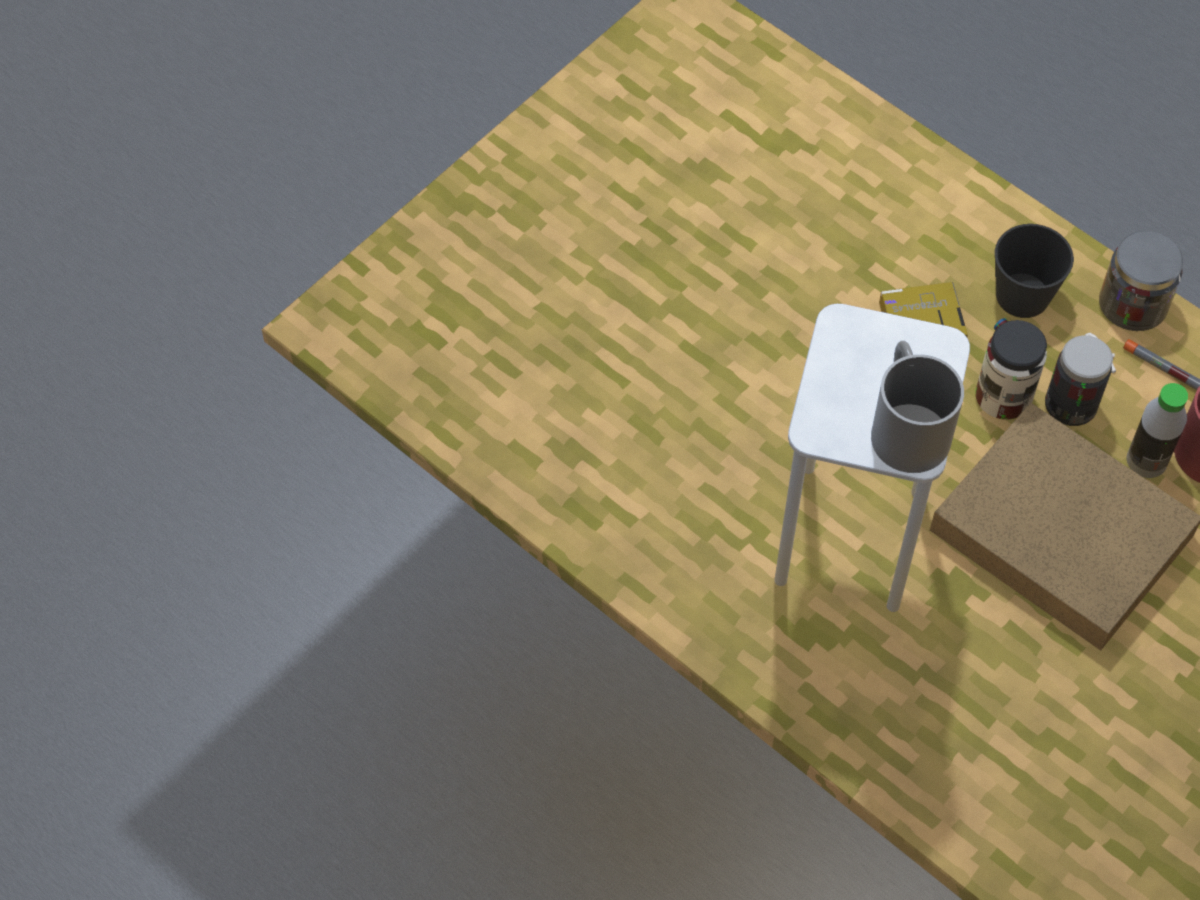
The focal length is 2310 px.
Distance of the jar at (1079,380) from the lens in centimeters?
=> Looks like 257 cm.
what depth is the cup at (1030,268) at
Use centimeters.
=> 275 cm.
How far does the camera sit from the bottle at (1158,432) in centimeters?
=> It's roughly 254 cm from the lens.
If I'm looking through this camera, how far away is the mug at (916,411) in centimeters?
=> 230 cm or so.
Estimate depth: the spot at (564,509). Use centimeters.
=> Roughly 260 cm from the viewpoint.
